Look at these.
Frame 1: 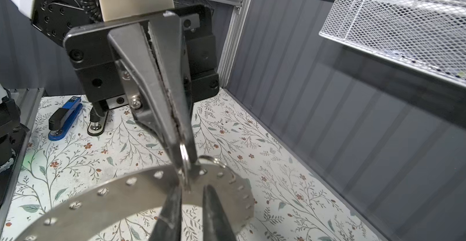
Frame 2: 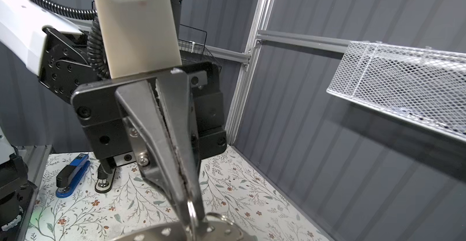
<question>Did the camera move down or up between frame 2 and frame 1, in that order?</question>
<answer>Down</answer>
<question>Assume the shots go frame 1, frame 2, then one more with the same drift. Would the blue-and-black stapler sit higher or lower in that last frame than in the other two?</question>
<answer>Lower</answer>
